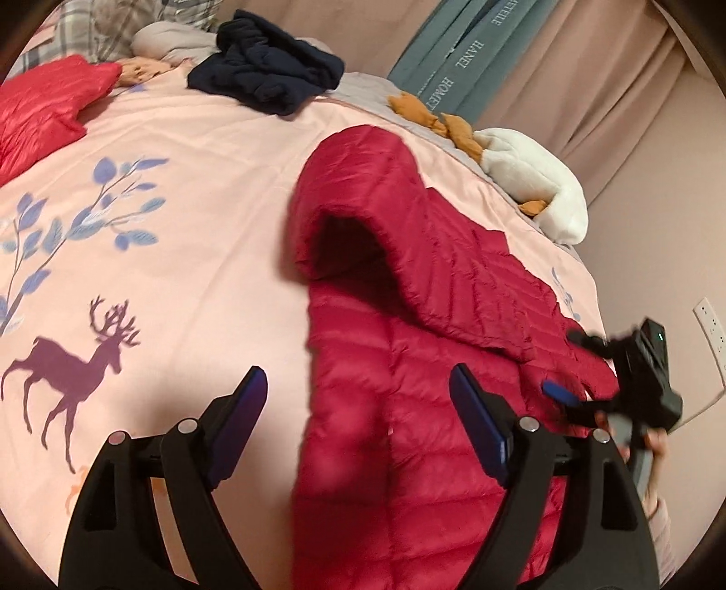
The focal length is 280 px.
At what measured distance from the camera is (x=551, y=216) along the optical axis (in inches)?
24.56

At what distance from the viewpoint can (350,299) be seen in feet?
0.68

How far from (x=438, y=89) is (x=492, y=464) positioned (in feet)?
4.73

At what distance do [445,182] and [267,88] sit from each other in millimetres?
412

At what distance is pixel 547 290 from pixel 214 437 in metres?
0.53

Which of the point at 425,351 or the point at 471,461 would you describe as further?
the point at 425,351

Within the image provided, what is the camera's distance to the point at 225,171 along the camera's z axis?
26.4 centimetres

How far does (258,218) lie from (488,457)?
251 mm

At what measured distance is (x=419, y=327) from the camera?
0.21 m

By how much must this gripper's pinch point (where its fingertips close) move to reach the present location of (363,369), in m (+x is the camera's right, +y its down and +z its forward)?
(0.003, 0.013, 0.037)

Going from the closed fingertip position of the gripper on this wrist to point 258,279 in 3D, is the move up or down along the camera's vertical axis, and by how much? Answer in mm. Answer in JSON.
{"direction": "up", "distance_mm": 44}

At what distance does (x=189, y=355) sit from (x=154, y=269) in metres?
0.07

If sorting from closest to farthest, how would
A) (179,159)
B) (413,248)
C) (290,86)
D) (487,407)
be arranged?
(487,407), (413,248), (179,159), (290,86)

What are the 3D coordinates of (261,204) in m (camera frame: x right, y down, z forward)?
(-0.098, -0.089, 0.256)

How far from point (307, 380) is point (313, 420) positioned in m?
0.03

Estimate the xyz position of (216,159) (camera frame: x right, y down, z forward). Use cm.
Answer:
(-17.0, -15.8, 27.0)

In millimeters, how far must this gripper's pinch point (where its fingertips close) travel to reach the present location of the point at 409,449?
71

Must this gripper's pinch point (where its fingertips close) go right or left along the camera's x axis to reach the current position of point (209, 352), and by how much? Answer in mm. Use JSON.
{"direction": "left", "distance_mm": 90}

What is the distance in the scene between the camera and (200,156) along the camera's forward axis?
26.1 cm

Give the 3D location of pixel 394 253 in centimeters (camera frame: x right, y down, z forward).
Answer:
(2.2, -2.4, 16.8)

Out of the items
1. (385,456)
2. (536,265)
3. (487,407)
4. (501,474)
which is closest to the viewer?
(501,474)

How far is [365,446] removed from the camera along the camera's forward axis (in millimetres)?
140

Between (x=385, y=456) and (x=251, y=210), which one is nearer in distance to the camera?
(x=385, y=456)

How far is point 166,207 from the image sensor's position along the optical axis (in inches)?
7.70

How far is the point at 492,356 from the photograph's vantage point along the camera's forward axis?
0.24 m

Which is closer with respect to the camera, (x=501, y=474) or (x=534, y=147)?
(x=501, y=474)

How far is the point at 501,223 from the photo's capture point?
58.9cm
